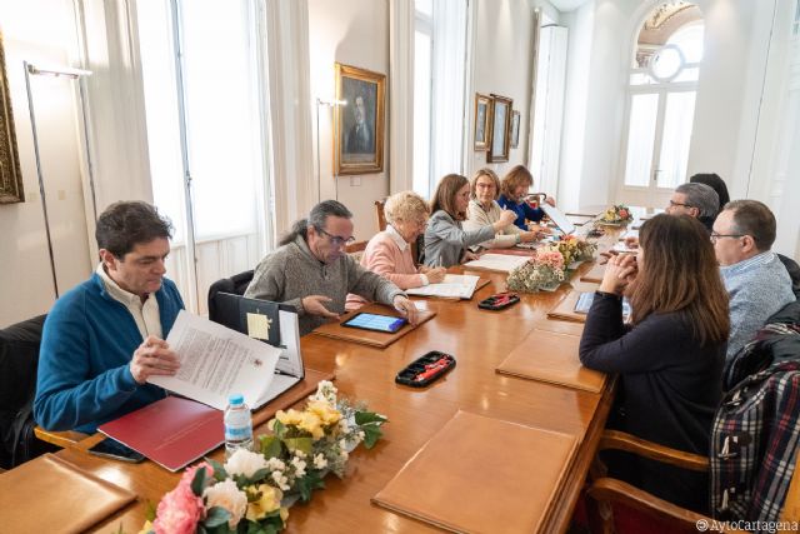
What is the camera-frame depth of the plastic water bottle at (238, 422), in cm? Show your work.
Opposite edges: (236, 394), (239, 449)
Real span across the line of sight ~ 11.7 cm
Span in the image = sqrt((239 - 236)**2 + (449 - 394)**2) = 55 px
Focal length ~ 520 px
Depth = focal length * real span / span in the image = 520 * 11.7 / 55 = 110.6 cm
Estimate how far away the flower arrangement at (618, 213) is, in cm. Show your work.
Opposite edges: (600, 218), (632, 216)
Real span across the line of sight ~ 35.8 cm
Span in the image = sqrt((632 - 600)**2 + (218 - 216)**2) = 32 px
Depth = focal length * real span / span in the image = 520 * 35.8 / 32 = 581.8 cm
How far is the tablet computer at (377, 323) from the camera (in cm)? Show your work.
Opposite edges: (347, 319), (403, 326)
Real span across the line of sight ~ 23.4 cm
Span in the image = sqrt((403 - 347)**2 + (326 - 319)**2) = 56 px
Depth = focal length * real span / span in the image = 520 * 23.4 / 56 = 217.3 cm
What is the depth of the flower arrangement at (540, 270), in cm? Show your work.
Opposite edges: (508, 290), (558, 249)
Real span across the line of sight ~ 34.5 cm
Span in the image = sqrt((558 - 508)**2 + (290 - 249)**2) = 65 px
Depth = focal length * real span / span in the image = 520 * 34.5 / 65 = 276.0 cm
